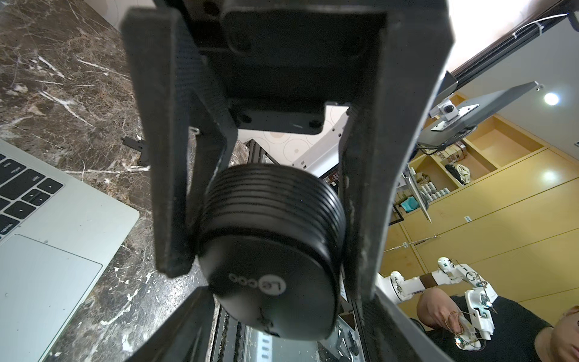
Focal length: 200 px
(1) Along the approach axis only, how far from the fingertips to the silver laptop @ (65,227) in centimeters? Number only.
Solution: 13.4
(2) Do we move right or left to line up with the silver laptop @ (65,227)?
Solution: left
